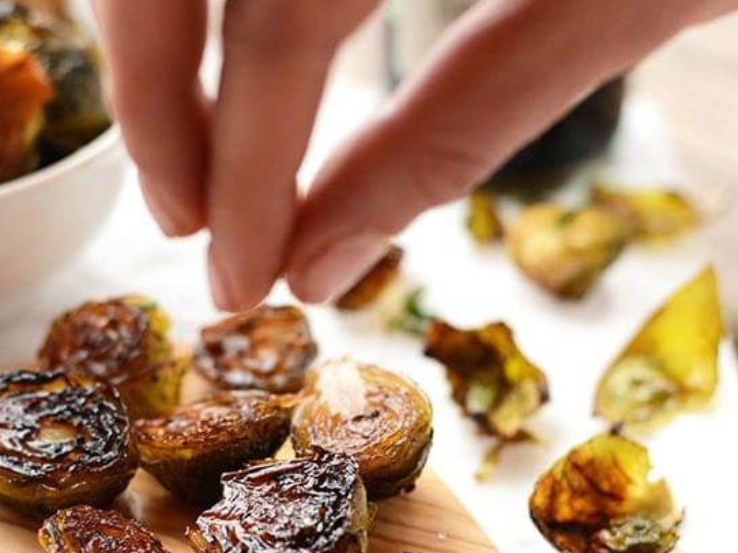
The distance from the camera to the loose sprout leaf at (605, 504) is 0.40 metres.
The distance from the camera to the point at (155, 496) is 0.41 metres.
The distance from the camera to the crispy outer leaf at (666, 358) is 0.45 metres.
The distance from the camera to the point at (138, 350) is 0.43 metres.
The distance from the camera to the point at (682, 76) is 0.61 metres.
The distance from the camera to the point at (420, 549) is 0.39 metres.
